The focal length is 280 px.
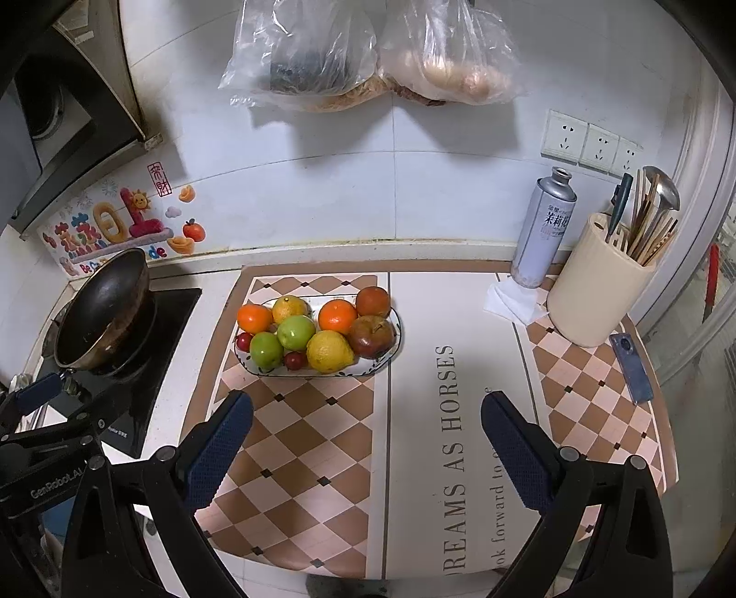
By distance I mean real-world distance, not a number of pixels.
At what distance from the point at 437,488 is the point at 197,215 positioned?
0.664 meters

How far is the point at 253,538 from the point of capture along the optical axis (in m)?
0.270

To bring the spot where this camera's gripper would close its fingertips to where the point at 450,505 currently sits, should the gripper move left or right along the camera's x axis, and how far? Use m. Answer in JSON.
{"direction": "right", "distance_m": 0.108}

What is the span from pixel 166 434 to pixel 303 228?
0.474 m

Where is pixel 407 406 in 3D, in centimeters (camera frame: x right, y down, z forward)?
(5.9, 13.6, 39.0)

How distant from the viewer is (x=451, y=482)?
31.4 cm

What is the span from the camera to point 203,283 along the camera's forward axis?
60.0 cm

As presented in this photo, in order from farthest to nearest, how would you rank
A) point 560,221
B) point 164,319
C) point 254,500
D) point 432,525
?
point 164,319, point 560,221, point 254,500, point 432,525

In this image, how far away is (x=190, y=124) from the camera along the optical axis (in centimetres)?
35.0

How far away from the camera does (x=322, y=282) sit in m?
0.563

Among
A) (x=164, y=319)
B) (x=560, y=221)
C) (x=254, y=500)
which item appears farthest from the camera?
(x=164, y=319)

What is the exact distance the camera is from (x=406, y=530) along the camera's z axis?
278 millimetres

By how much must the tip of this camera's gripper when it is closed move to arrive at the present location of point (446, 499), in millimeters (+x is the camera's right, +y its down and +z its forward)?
(103, 207, 170)

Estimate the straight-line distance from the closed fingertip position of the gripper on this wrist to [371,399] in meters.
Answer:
0.288

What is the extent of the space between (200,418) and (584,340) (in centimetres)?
68.0

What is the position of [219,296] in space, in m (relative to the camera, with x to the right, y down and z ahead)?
(-0.322, -0.033, 0.563)

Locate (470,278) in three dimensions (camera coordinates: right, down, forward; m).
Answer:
(0.210, -0.068, 0.544)

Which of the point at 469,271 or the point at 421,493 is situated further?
the point at 469,271

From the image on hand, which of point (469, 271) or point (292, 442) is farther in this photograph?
point (469, 271)

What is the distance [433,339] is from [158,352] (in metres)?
0.541

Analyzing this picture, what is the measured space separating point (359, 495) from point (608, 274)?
475 millimetres

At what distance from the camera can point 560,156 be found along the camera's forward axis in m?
0.366

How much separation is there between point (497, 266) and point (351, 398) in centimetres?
41.0

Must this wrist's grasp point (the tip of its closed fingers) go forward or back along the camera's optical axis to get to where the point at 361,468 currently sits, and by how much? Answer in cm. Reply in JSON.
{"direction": "forward", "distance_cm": 20.9}

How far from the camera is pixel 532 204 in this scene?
1.380ft

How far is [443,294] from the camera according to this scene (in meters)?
0.520

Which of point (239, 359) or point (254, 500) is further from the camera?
point (239, 359)
